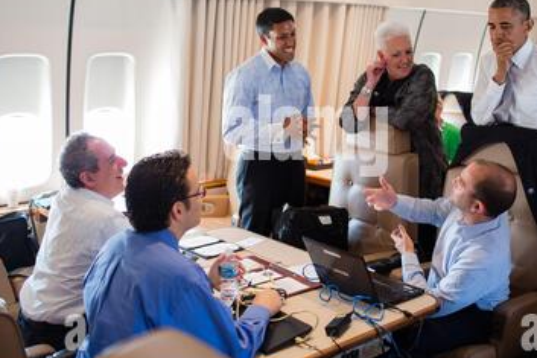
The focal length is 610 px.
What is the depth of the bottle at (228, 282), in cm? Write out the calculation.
Opposite edges: (229, 260), (229, 306)
Real span: about 18.8 cm
Span in pixels = 306 - 260 = 46 px
Depth = focal length * real span / span in pixels = 610 * 18.8 / 46 = 249.3 cm
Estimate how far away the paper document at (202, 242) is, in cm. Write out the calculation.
Opposite edges: (179, 244), (219, 238)
Real span: about 20.8 cm
Span in pixels = sqrt((219 - 179)^2 + (244 - 238)^2) = 40 px
Depth = focal length * real span / span in pixels = 610 * 20.8 / 40 = 317.2 cm
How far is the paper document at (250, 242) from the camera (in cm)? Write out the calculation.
Opposite edges: (239, 247), (264, 236)
Real span: about 14.1 cm
Span in pixels = sqrt((264 - 239)^2 + (247 - 236)^2) = 27 px
Depth = focal length * real span / span in pixels = 610 * 14.1 / 27 = 318.6 cm
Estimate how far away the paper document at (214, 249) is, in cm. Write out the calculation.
Opposite edges: (196, 254), (236, 244)
Real span: about 20.4 cm
Span in pixels = sqrt((236 - 196)^2 + (254 - 244)^2) = 41 px
Depth = focal length * real span / span in pixels = 610 * 20.4 / 41 = 303.5 cm
